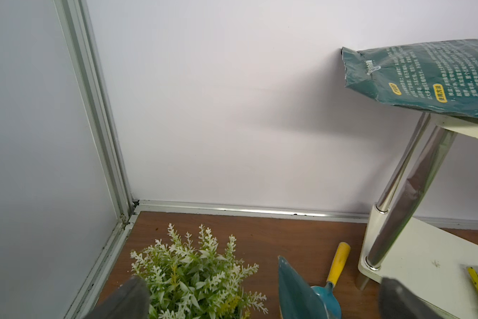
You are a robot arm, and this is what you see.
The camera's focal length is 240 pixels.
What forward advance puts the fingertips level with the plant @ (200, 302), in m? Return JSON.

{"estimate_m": 0.087}

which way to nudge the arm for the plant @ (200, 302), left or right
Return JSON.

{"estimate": "left"}

